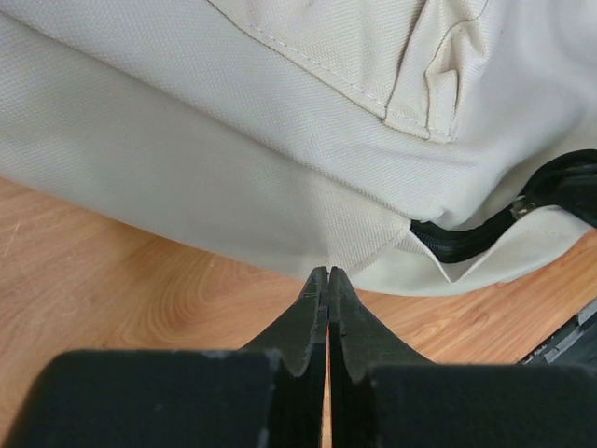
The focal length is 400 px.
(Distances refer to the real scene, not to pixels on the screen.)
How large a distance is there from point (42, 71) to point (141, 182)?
43 mm

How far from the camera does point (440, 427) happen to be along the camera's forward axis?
2.9cm

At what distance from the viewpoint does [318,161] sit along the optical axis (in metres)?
0.135

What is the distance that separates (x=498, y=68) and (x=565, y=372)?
0.177 m

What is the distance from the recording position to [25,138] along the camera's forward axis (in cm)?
13.8

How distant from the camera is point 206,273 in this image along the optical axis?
0.691ft

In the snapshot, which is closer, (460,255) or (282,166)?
(282,166)

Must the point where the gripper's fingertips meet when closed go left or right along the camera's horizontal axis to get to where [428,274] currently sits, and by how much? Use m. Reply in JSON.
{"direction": "right", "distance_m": 0.046}

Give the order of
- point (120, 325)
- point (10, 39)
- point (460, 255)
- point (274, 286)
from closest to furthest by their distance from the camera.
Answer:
point (10, 39)
point (460, 255)
point (120, 325)
point (274, 286)

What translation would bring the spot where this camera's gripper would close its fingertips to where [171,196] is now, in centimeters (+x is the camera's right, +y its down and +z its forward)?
(-5.7, -2.9, 0.3)

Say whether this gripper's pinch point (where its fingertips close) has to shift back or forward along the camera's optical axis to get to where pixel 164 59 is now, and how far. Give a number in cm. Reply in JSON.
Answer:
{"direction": "back", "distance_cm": 2.7}

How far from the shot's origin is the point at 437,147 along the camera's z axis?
0.498 feet

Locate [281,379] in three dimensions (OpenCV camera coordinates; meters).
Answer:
(-0.001, 0.014, 0.036)

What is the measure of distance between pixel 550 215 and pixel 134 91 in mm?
183

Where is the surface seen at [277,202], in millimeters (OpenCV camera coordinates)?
(-7, -8, 145)

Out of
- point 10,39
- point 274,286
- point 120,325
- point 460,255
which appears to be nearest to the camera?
point 10,39

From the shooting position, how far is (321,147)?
0.442ft

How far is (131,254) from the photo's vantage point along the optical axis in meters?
0.196

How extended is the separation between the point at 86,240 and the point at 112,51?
99mm

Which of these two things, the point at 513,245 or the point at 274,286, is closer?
the point at 513,245

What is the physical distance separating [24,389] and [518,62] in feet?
0.872

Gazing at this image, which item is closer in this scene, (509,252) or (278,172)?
(278,172)

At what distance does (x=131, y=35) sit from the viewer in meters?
0.119

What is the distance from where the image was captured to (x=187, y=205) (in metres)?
0.153

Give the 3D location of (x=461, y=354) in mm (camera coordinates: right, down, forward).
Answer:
(121, 96, 288)

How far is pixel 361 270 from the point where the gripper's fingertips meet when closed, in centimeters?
1.7
